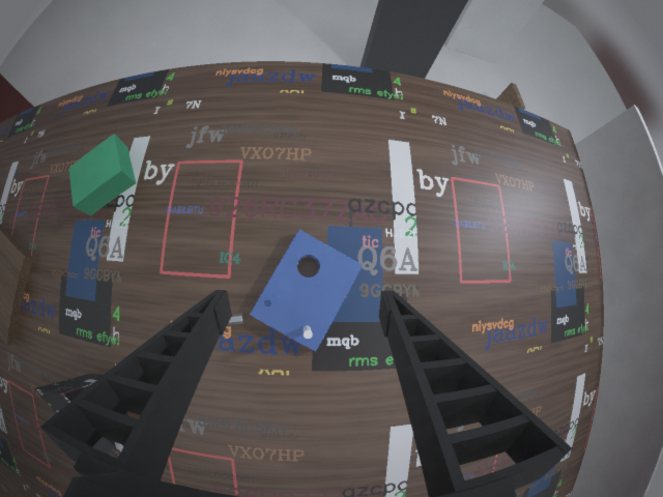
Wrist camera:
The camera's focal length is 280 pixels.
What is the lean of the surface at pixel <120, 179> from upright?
0°
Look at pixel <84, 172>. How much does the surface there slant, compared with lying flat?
0°
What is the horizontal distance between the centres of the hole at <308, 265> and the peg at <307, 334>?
0.051 metres
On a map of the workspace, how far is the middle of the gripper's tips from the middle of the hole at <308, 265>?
0.031 metres
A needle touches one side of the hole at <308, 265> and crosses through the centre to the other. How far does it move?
0.019 metres
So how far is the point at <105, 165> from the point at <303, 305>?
0.237 metres
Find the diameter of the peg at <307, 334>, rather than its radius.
0.006 metres
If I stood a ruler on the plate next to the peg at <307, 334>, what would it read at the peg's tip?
0.037 metres
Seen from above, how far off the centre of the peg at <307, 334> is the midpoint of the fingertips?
0.021 metres
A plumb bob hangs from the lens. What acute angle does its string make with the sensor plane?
77°
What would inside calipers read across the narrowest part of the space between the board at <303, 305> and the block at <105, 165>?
0.176 metres
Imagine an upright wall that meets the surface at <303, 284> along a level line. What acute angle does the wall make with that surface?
90°
